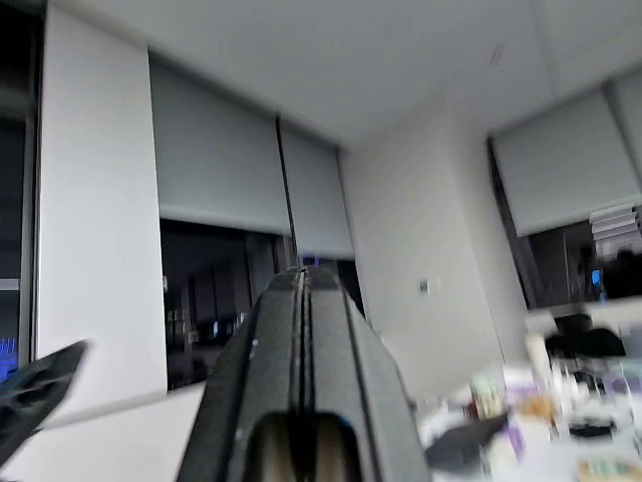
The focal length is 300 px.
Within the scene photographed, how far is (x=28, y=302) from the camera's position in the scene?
1.141m

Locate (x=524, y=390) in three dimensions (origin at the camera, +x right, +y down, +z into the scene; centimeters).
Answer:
(78.6, 48.5, 112.9)

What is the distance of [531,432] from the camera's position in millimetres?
916

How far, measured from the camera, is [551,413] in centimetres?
98.7

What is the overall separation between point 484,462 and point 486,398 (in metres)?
0.248

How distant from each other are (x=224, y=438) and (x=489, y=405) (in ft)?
3.929

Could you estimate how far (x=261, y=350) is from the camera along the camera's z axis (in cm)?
6.4

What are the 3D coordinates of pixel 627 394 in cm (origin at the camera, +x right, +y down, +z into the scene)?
(108.4, 46.3, 102.6)

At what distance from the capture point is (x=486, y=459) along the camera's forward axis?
31.78 inches

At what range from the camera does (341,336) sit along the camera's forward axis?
2.55 inches

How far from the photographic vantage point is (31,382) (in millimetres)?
152

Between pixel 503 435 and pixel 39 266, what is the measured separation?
64.17 inches

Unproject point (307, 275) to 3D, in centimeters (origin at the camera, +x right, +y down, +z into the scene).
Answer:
(-0.1, 0.5, 8.3)

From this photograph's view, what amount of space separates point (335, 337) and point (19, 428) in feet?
0.589

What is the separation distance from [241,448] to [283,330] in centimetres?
2.3

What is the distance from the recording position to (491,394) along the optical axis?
100.0cm

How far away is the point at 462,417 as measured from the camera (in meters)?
1.095
